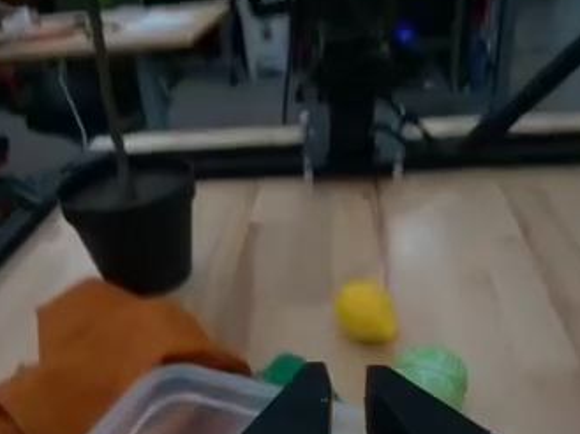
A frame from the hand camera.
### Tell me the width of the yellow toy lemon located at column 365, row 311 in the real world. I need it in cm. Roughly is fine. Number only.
4

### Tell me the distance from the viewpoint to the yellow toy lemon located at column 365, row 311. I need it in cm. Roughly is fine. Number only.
42

